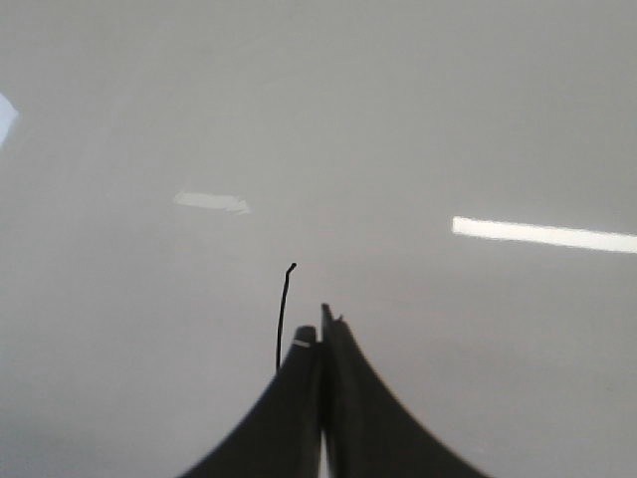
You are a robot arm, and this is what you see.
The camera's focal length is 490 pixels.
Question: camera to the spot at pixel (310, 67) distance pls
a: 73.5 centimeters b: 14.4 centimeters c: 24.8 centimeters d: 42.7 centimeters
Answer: d

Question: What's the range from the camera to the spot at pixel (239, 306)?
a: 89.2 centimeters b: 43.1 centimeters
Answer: b

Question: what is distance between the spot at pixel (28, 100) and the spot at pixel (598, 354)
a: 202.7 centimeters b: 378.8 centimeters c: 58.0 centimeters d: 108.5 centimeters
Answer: c

